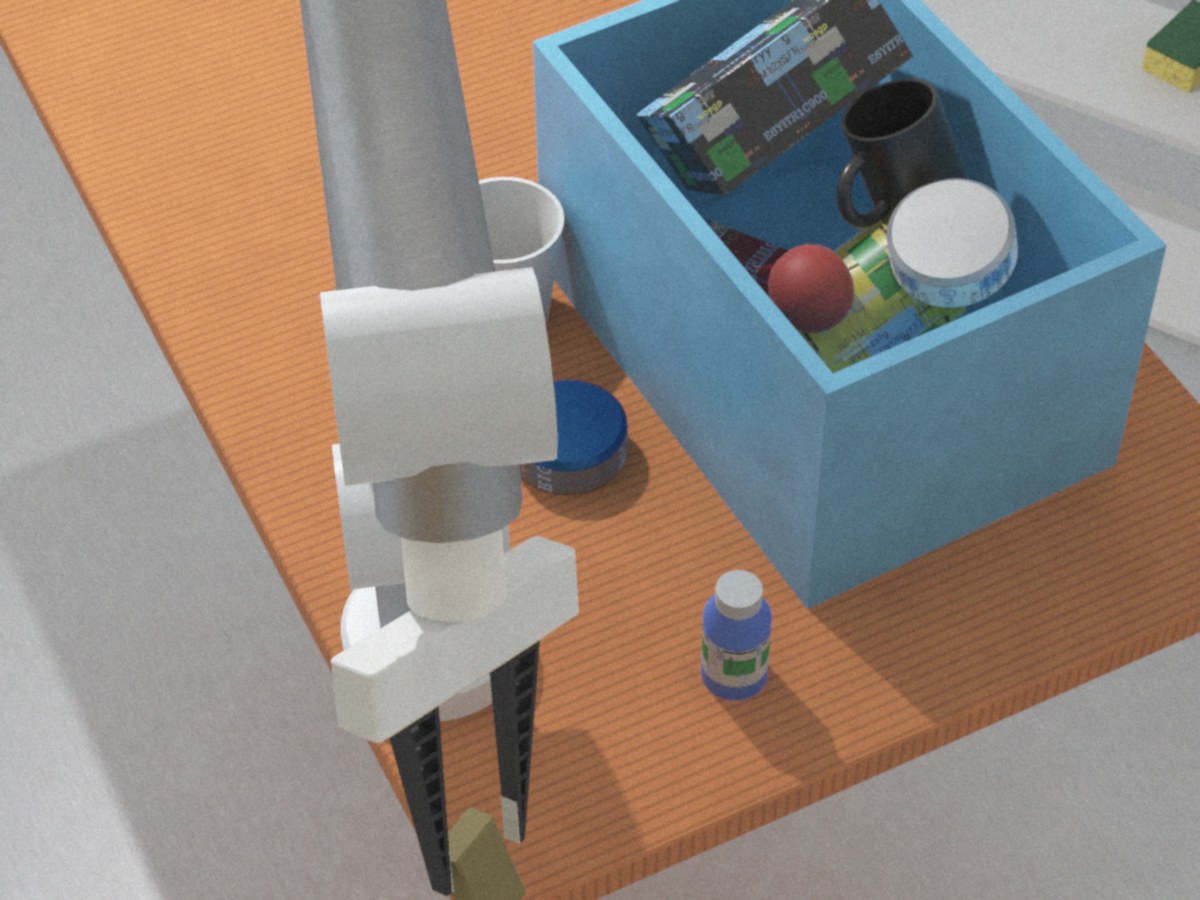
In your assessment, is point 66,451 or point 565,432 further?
point 66,451

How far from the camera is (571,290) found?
6.173 ft

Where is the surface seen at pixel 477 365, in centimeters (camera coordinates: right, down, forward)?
(-5.6, -3.8, 114.2)

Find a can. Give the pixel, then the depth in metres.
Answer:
(582, 441), 1.757 metres

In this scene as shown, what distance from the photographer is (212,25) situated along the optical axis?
2.105 m

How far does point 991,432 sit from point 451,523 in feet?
1.933

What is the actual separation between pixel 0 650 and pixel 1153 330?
4.469 ft

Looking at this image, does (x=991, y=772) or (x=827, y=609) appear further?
(x=991, y=772)

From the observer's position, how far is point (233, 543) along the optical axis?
274.6cm

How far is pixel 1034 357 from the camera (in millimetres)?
1630

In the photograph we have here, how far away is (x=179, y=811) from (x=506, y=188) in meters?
0.947

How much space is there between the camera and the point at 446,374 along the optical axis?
1141 millimetres

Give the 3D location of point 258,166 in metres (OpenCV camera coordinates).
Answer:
(-0.271, -0.225, 1.993)

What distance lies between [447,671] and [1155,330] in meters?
1.882

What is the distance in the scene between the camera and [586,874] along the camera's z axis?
157.2cm

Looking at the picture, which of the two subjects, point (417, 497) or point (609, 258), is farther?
point (609, 258)

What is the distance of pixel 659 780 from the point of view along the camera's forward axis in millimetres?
1616

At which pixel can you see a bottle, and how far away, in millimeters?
(736, 637), 1606 millimeters

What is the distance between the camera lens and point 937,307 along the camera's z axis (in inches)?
68.20
